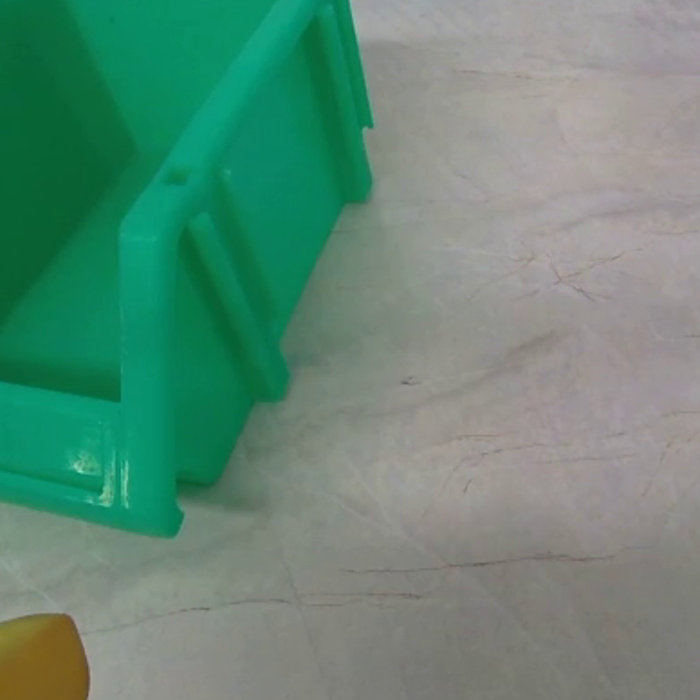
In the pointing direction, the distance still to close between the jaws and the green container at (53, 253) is 181 mm.
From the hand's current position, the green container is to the left.
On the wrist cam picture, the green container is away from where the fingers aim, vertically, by 2 mm up.
